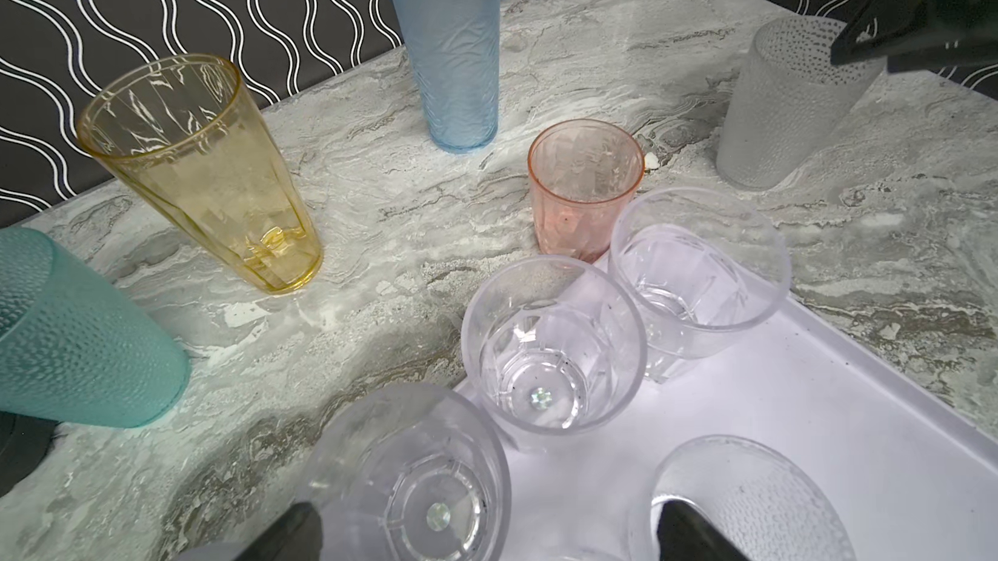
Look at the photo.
Query: Which half of the photo, right or left, would you crop off to keep the part of the tray at (963, 527)?
a: right
b: left
Result: b
Query: Would it be wrong to say the teal tumbler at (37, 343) is in the right half of the picture?
a: yes
b: no
Result: a
